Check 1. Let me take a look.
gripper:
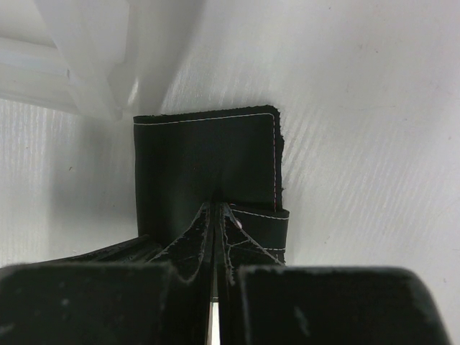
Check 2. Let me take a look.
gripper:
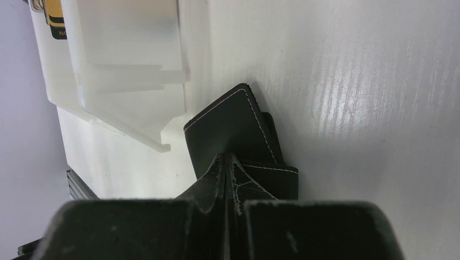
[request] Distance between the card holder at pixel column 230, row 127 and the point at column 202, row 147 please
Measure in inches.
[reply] 1.2 inches.
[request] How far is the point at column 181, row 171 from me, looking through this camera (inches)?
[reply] 8.8 inches.
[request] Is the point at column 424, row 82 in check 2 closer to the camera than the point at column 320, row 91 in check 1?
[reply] Yes.
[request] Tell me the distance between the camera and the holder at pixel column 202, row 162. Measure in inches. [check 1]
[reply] 6.5 inches.
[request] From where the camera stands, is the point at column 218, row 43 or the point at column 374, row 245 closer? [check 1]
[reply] The point at column 218, row 43.
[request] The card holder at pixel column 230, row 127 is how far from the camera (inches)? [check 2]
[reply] 5.7 inches.
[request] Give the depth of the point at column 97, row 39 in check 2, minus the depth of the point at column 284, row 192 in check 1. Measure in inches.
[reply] -1.3 inches.
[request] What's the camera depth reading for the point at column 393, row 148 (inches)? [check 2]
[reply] 3.8 inches.
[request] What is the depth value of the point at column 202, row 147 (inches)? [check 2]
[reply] 6.5 inches.
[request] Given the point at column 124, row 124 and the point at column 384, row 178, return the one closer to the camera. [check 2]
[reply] The point at column 384, row 178.
